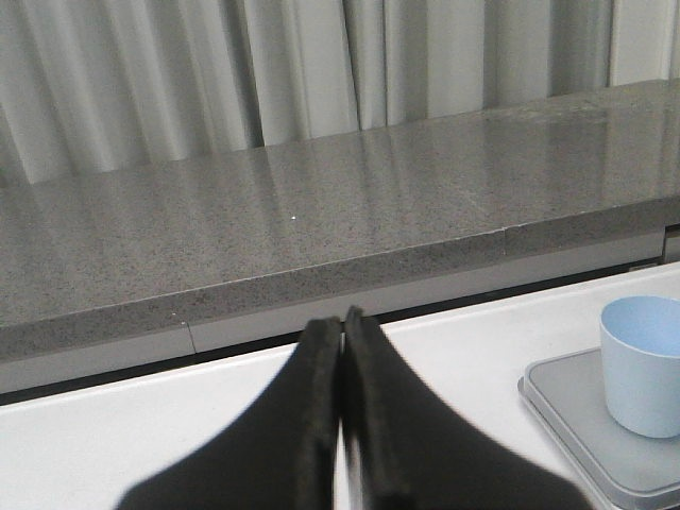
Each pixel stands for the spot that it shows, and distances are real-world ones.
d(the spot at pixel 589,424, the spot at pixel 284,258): 0.346 m
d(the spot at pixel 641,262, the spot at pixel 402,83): 0.663 m
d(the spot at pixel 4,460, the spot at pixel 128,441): 0.117 m
